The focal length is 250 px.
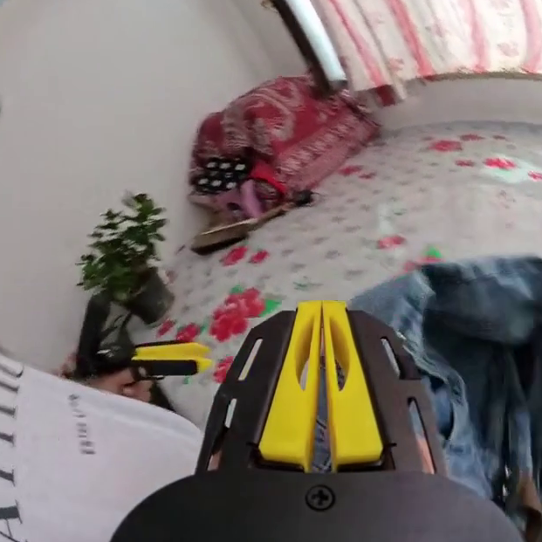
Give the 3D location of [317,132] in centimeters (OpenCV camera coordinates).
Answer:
(37.3, -125.5, 202.0)

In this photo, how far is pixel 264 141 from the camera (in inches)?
69.10

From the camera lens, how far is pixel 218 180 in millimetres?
1942

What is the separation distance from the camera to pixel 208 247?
1860 millimetres

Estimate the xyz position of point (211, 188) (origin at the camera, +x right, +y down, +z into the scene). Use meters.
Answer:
(-0.492, -0.680, 1.963)

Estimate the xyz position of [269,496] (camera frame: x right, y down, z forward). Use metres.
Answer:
(-0.002, 0.049, 0.040)

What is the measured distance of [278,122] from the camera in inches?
70.53

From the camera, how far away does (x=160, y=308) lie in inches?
55.55

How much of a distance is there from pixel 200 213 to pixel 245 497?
2.424 metres

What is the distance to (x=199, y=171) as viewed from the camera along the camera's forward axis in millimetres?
2122

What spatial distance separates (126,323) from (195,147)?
1659 mm

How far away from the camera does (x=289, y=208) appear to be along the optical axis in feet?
5.872

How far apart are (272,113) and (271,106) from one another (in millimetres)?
60

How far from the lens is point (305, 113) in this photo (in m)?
1.951

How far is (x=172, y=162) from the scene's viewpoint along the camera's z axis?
2.090m
